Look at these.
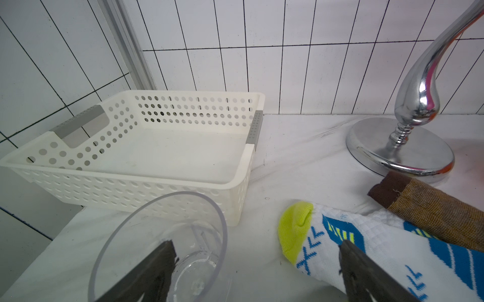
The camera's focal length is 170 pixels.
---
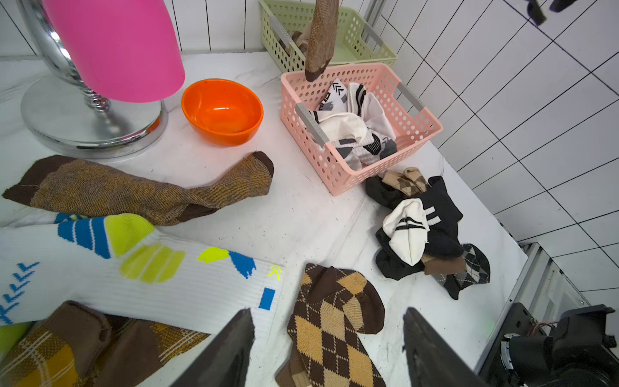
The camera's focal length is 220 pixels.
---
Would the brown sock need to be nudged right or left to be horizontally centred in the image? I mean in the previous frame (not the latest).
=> left
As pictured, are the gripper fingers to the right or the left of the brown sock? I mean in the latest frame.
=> right
